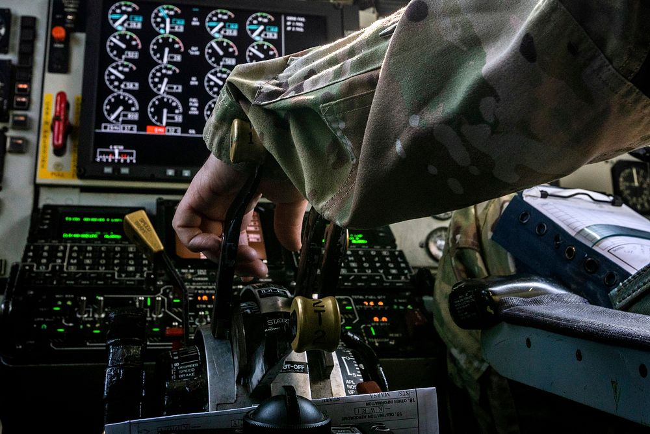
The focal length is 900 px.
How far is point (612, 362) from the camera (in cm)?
71.0
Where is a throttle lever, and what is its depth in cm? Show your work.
Position in the image: (233, 222)
Edges: (217, 338), (248, 123)
Size in the image = √((248 − 217)² + (338 − 123)²) = 217 px
True size ≈ 19.9 cm
Depth = focal length × true size / size in the image = 900 × 19.9 / 217 = 82.5 cm
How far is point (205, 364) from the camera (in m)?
0.811
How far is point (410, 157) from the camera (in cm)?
63.3
